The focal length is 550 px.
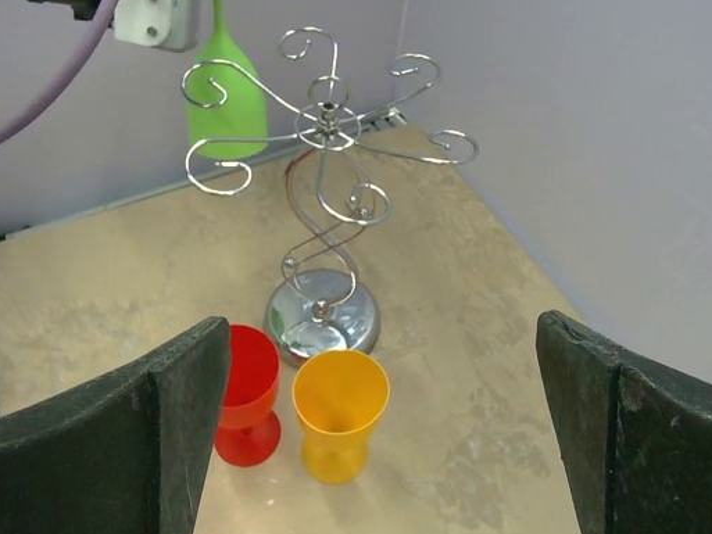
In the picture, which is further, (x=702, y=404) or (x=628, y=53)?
(x=628, y=53)

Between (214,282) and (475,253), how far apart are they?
1.228ft

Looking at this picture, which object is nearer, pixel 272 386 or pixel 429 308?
pixel 272 386

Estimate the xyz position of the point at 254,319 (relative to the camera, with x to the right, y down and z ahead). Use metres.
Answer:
(-0.130, 0.068, 0.714)

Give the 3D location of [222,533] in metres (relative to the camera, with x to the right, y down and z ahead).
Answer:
(-0.136, 0.272, 0.562)

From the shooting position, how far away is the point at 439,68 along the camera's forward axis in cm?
80.3

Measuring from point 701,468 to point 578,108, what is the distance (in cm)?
66.1

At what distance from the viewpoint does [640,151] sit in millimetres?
594

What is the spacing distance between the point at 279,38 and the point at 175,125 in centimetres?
20.2

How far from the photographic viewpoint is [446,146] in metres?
0.888

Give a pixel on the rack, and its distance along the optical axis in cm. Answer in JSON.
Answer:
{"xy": [325, 318], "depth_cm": 69.7}

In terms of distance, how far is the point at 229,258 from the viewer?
2.526ft

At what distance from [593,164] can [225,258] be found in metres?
0.501

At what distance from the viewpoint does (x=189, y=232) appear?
0.793 m

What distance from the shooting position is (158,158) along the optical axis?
0.853 meters

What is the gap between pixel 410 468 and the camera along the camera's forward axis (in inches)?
24.06

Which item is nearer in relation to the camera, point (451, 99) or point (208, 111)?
point (208, 111)

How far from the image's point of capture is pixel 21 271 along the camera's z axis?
73.7 centimetres
